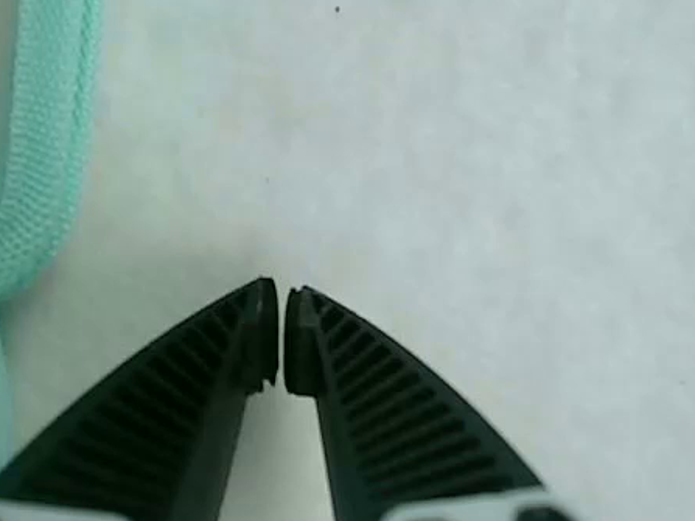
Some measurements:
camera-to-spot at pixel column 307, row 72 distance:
0.154 metres
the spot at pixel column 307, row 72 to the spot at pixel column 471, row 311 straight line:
0.064 metres
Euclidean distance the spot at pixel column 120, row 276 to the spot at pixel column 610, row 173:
0.108 metres
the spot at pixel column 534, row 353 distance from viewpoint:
0.152 metres
